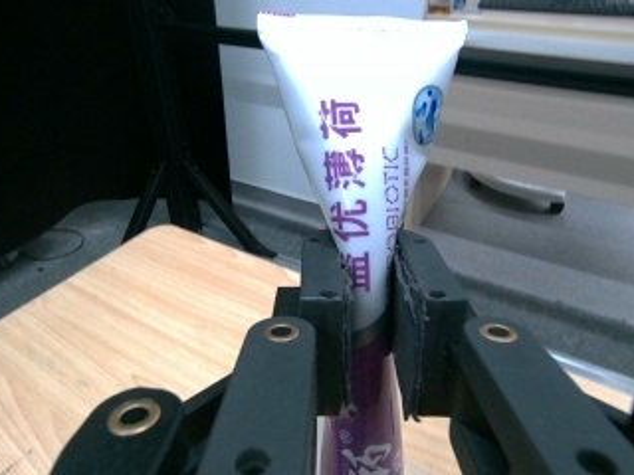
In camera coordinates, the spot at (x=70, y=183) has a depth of 1.4 m.
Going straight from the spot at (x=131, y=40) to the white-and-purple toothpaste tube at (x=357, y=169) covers 1.5 m.
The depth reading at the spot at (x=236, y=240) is 1.5 m.
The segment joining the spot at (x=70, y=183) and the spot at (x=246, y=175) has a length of 0.6 m.
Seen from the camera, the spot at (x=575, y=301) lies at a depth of 1.3 m.
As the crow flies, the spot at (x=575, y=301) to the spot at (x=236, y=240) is 1.1 m.
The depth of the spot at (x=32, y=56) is 1.1 m.
